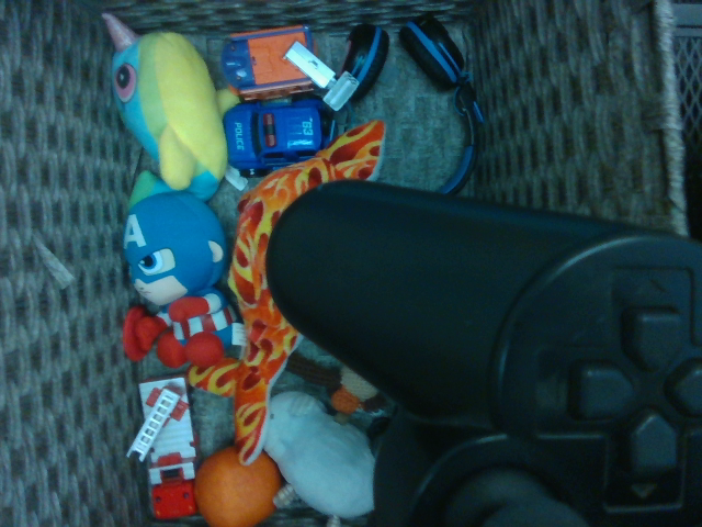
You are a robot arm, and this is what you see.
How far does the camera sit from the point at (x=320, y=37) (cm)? 41.8
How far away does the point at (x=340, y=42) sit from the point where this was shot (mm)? 420
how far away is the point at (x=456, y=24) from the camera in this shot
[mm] 411
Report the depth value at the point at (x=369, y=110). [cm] 41.6
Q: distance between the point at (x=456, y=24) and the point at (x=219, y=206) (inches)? 7.4
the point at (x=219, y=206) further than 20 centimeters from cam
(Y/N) Y
